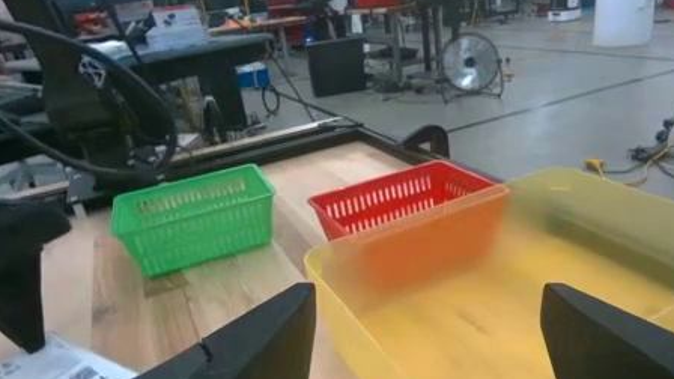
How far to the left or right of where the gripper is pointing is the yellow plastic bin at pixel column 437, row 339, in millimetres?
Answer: 27 millimetres right
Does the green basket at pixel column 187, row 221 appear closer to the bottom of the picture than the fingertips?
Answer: no
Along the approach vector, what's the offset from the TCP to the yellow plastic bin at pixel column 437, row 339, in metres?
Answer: about 0.20 metres
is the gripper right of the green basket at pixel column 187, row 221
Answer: yes
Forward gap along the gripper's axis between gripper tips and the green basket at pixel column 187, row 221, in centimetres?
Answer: about 33 centimetres
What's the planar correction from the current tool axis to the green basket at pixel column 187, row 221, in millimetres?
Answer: 197 millimetres left, 110 millimetres down
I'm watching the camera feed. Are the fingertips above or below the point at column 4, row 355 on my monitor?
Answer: above
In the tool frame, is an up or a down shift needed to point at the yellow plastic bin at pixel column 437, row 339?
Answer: down
